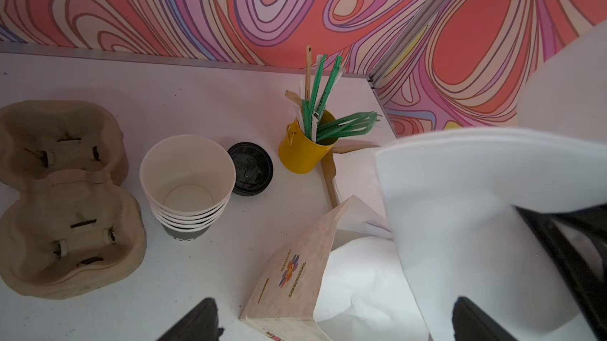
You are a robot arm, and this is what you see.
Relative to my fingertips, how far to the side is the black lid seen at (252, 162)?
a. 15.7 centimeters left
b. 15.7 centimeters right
a

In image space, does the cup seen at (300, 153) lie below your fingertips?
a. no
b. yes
a

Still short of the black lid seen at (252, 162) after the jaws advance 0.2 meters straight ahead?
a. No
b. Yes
b

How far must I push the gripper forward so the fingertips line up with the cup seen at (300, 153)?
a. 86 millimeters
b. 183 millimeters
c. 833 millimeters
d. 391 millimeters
d

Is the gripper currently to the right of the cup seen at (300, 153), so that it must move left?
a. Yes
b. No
a

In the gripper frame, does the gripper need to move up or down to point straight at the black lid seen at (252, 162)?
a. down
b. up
a

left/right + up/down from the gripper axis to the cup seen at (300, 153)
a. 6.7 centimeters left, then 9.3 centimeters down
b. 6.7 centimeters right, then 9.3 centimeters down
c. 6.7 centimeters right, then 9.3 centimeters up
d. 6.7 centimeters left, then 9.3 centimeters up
a

